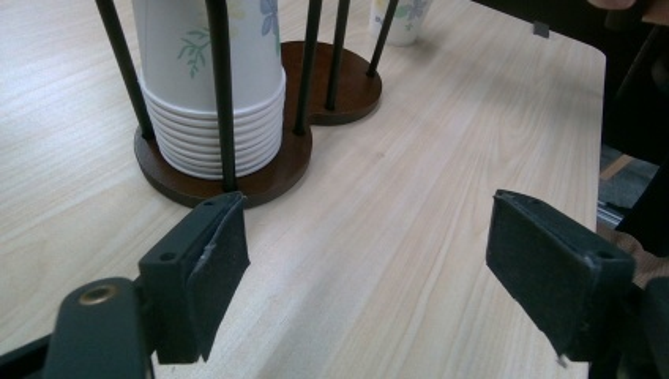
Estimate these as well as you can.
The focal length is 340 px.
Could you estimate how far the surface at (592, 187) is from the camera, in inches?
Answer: 10.2 in
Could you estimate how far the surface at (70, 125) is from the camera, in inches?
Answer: 8.5 in
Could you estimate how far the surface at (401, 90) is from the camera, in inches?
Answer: 12.0 in
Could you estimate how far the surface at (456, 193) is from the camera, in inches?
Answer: 9.1 in
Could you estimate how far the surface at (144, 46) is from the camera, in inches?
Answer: 5.7 in
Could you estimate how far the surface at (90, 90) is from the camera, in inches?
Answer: 9.4 in
